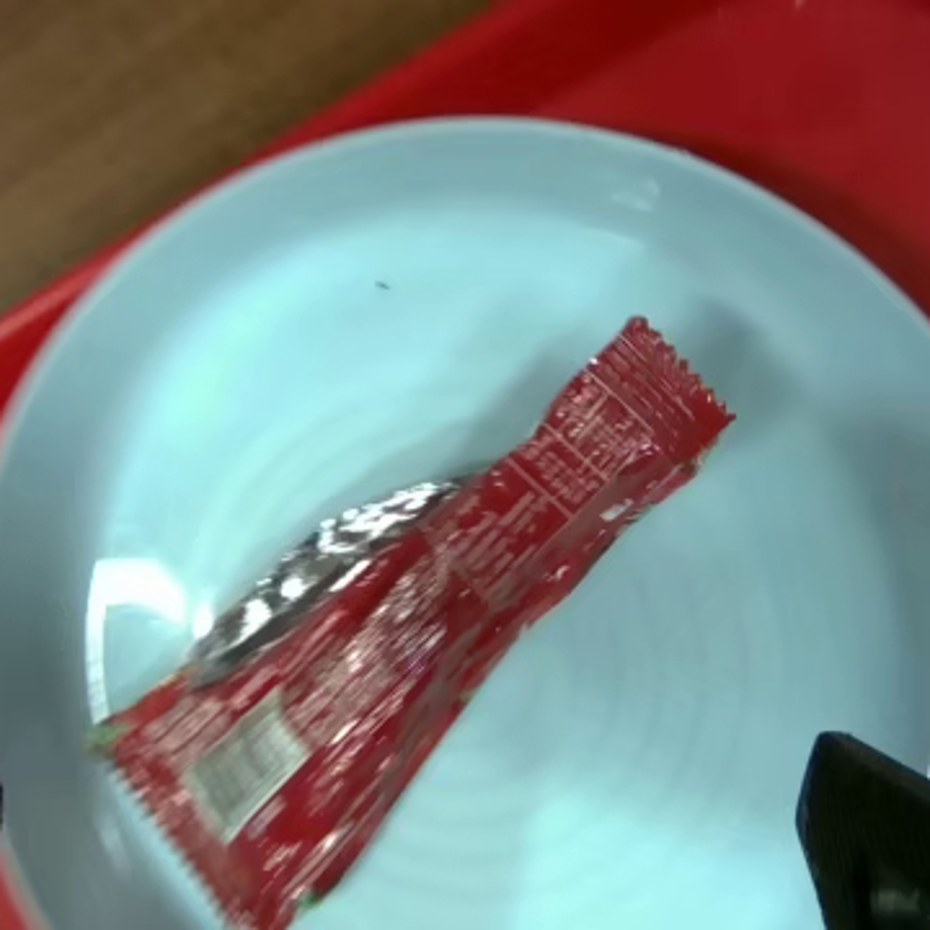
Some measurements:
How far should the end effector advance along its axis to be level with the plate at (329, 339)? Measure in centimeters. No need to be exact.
7 centimeters.
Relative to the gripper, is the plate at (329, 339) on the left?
Yep.
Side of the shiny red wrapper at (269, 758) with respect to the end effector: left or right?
Left.
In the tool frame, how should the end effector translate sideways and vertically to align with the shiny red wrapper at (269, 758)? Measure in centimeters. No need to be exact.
Left 2 centimeters, down 4 centimeters.
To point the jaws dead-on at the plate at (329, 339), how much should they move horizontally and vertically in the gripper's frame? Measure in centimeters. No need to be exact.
Left 1 centimeter, up 3 centimeters.
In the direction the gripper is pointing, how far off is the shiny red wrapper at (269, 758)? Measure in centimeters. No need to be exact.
4 centimeters.
